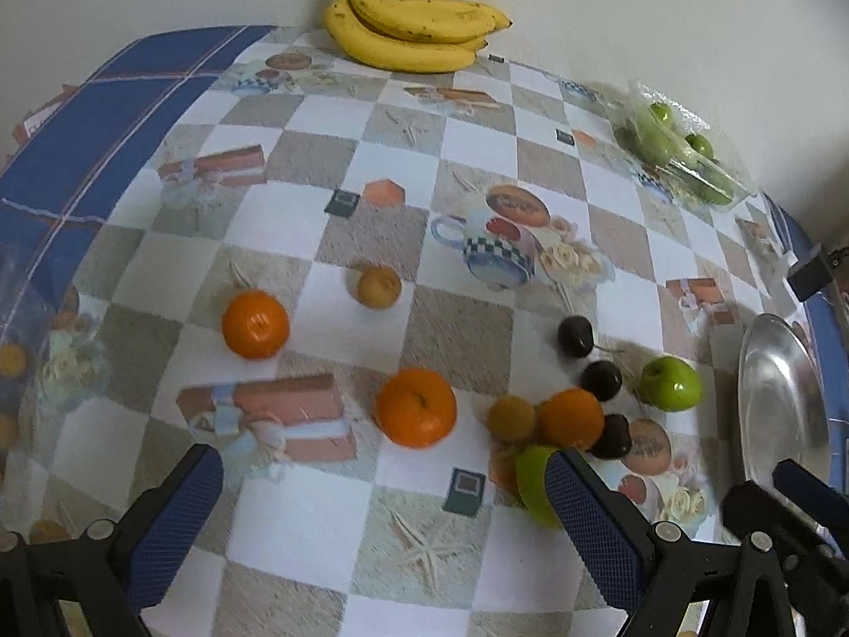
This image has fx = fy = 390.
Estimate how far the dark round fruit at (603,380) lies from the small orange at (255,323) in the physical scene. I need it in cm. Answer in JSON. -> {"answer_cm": 20.3}
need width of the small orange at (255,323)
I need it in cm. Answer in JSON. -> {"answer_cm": 3.6}
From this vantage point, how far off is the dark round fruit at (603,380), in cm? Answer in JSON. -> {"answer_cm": 20.8}
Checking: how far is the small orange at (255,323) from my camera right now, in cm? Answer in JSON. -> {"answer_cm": 19.3}
